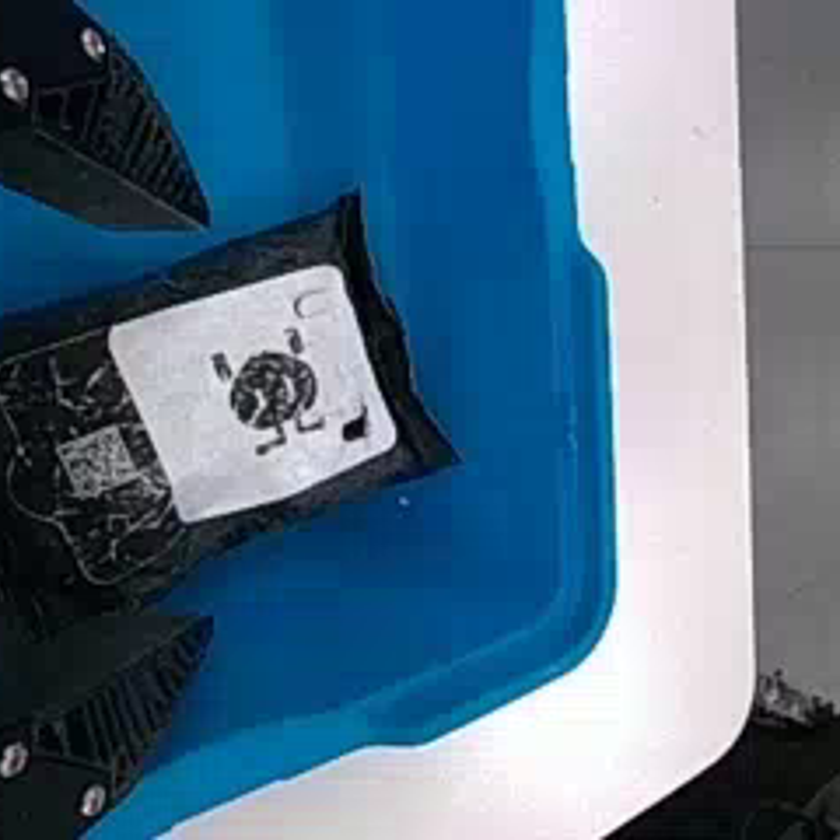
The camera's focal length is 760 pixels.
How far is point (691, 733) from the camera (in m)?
0.393
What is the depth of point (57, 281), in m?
0.208
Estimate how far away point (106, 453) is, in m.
0.180
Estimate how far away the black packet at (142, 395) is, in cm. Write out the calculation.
Real size ≈ 7.0 cm
Edges: (110, 293), (195, 560)
Size in pixels = √((195 − 110)² + (560 − 293)²) = 280 px
Depth = focal length × real size ÷ size in pixels = 760 × 7.0 ÷ 280 = 19.0 cm
